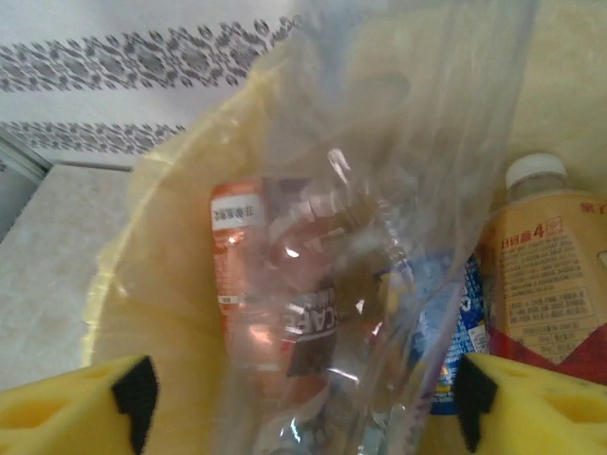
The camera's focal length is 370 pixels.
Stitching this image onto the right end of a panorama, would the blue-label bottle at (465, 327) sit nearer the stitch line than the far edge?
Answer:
no
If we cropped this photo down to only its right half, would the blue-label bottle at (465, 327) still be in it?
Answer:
yes
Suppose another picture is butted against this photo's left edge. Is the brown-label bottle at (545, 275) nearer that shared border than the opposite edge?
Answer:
no
